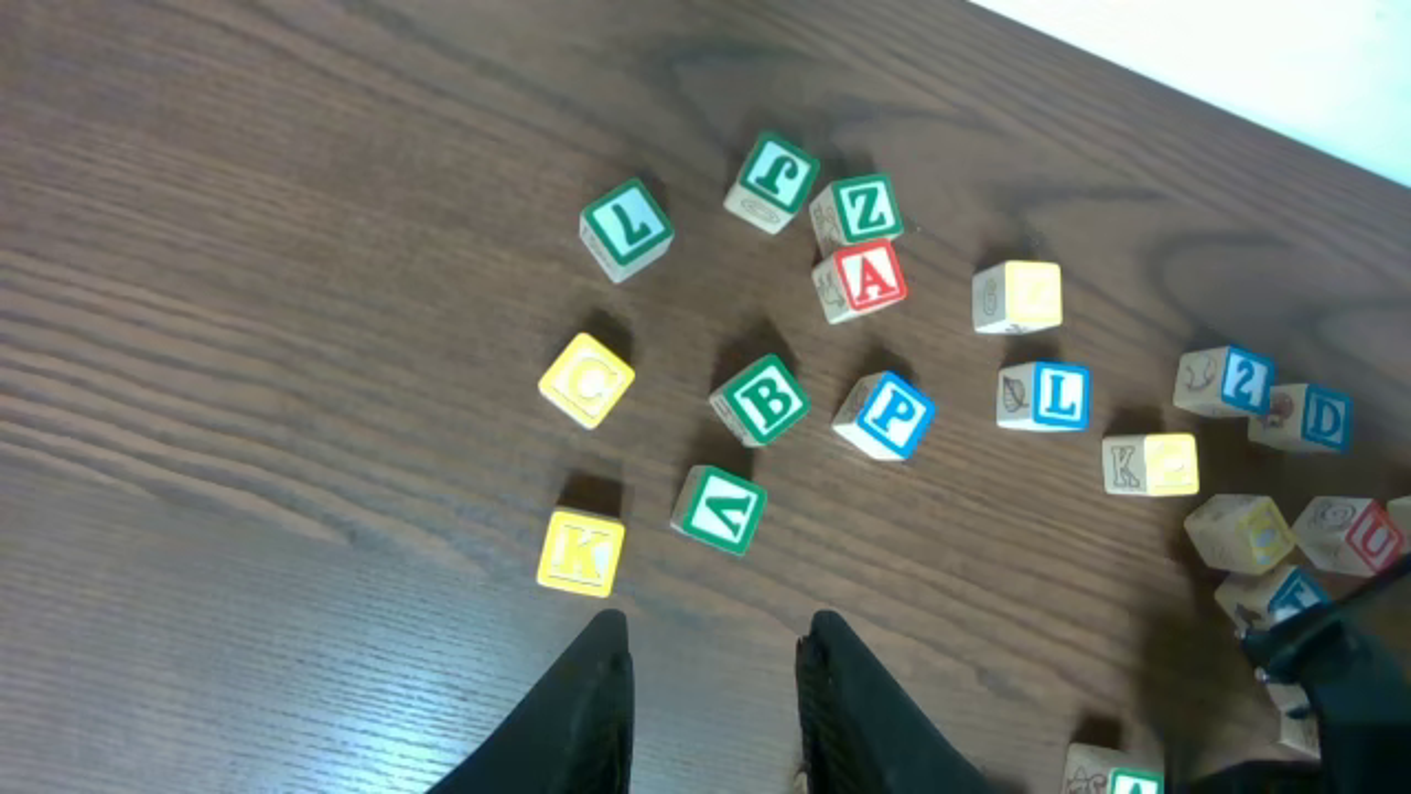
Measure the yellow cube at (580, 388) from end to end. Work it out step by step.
Actual size: about 3.0 cm
Opposite edges: (564, 409), (609, 352)
Size in the image = sqrt((609 - 564)^2 + (409 - 352)^2) = 73 px
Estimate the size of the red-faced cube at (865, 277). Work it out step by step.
Actual size: about 3.9 cm
Opposite edges: (818, 293), (897, 267)
Size in the image = sqrt((897 - 818)^2 + (293 - 267)^2) = 83 px
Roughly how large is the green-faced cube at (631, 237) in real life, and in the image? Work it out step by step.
Actual size: about 3.4 cm
Opposite edges: (602, 196), (649, 263)
Size in the image = sqrt((649 - 602)^2 + (263 - 196)^2) = 82 px
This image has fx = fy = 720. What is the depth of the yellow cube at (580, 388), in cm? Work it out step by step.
Depth = focal length * actual size / size in the image = 720 * 3.0 / 73 = 29.6 cm
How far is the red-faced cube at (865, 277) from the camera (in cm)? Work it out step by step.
Depth = focal length * actual size / size in the image = 720 * 3.9 / 83 = 33.8 cm
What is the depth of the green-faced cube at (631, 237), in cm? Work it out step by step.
Depth = focal length * actual size / size in the image = 720 * 3.4 / 82 = 29.9 cm
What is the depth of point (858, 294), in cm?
32.5
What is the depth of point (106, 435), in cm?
28.5
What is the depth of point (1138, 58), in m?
0.397
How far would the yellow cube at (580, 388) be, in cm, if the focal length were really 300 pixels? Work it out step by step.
Depth = focal length * actual size / size in the image = 300 * 3.0 / 73 = 12.3 cm
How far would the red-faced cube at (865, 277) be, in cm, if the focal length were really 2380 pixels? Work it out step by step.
Depth = focal length * actual size / size in the image = 2380 * 3.9 / 83 = 111.8 cm
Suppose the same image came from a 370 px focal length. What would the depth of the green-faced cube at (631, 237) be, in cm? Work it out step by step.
Depth = focal length * actual size / size in the image = 370 * 3.4 / 82 = 15.3 cm
